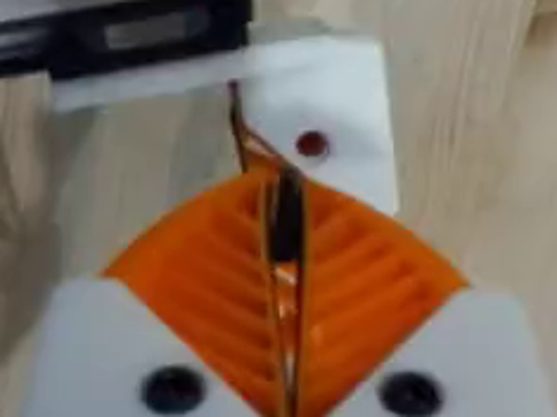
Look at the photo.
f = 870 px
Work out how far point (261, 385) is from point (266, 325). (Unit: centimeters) 1.5 centimeters
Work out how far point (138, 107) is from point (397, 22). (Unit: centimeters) 13.0 centimeters
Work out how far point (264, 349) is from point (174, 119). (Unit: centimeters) 26.4 centimeters
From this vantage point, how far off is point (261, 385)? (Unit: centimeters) 15.2 centimeters
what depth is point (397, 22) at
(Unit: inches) 16.2 inches
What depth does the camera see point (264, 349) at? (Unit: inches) 6.3 inches
